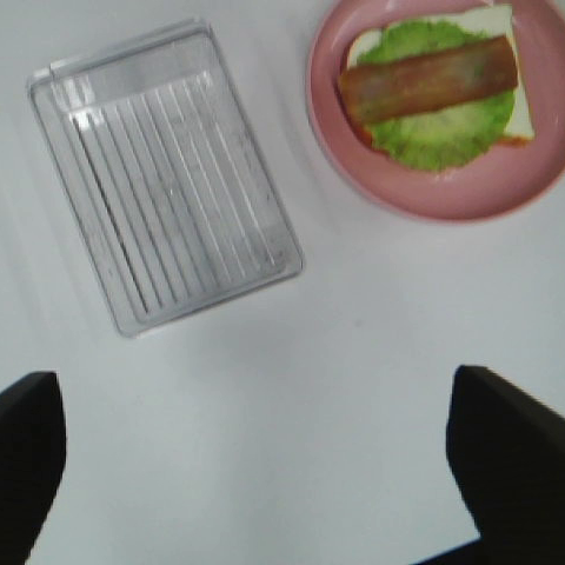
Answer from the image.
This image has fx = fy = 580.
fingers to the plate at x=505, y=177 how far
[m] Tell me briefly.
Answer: The gap between the jaw tips and the plate at x=505, y=177 is about 0.383 m.
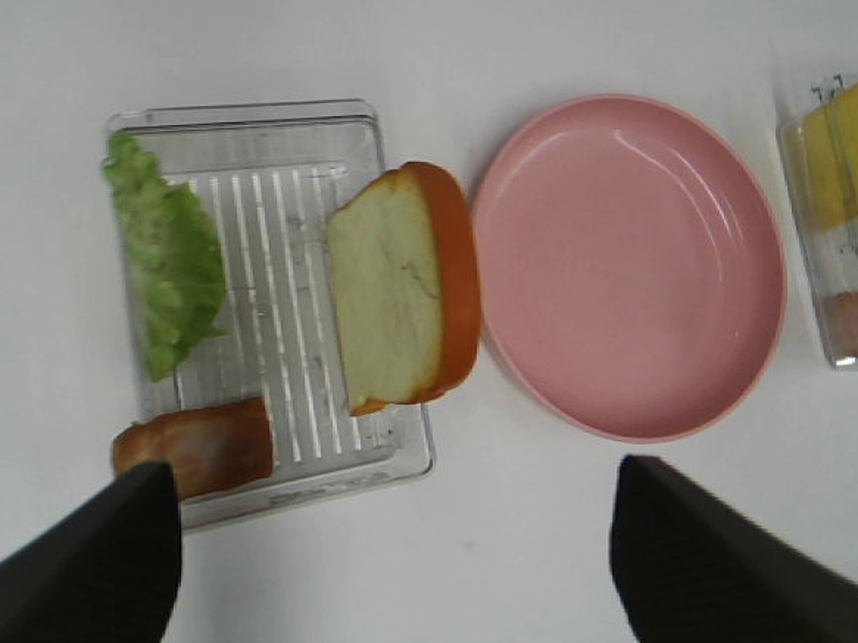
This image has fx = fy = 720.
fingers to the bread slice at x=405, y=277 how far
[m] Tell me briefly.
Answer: The gap between the jaw tips and the bread slice at x=405, y=277 is about 0.194 m.
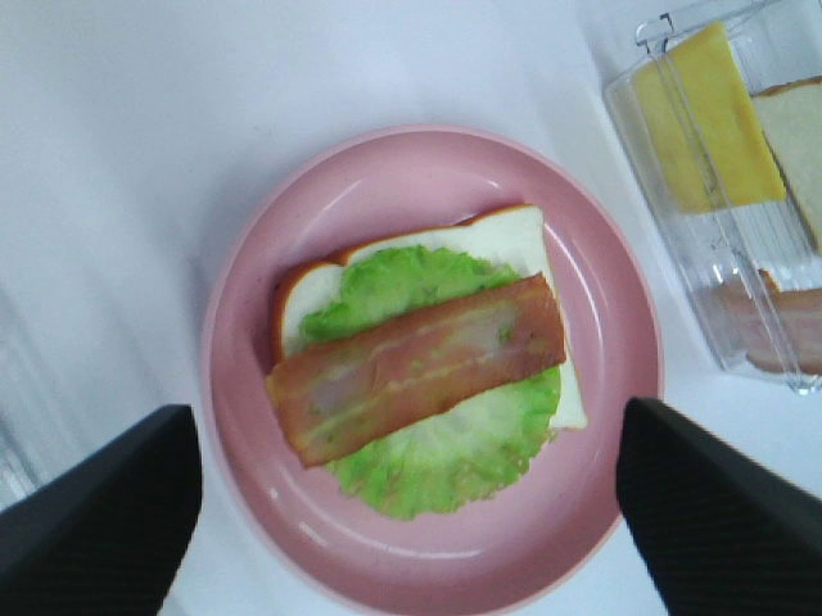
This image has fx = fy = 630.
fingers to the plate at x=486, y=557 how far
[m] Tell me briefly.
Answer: The gap between the jaw tips and the plate at x=486, y=557 is about 0.192 m.
